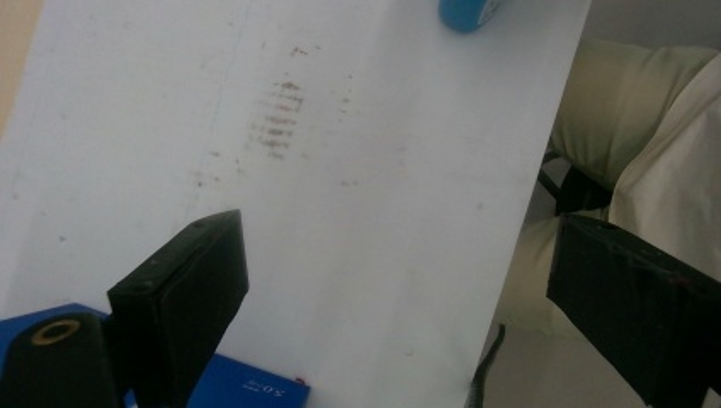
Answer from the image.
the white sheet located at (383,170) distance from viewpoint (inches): 13
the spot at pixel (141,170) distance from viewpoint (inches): 14
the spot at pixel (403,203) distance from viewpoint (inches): 13
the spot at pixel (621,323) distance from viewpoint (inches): 3
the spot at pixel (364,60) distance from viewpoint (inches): 13
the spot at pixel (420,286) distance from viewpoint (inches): 13
